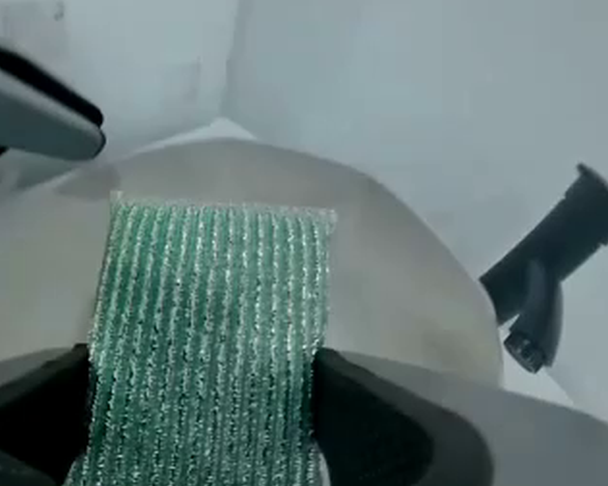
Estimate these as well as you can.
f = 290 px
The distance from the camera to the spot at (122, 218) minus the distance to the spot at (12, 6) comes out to -22 millimeters.
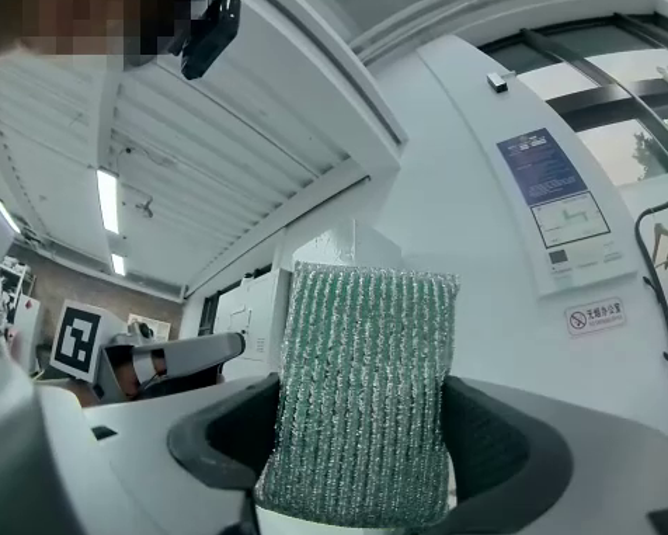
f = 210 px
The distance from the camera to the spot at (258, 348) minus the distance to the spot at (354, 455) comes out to 874 millimeters.
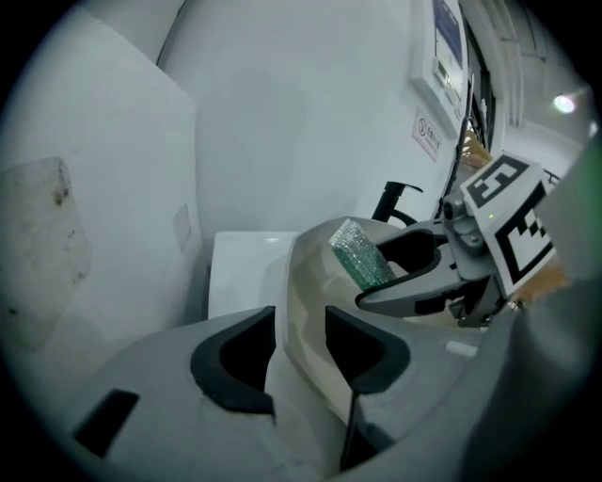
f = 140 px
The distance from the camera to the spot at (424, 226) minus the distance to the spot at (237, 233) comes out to -113 millimeters.
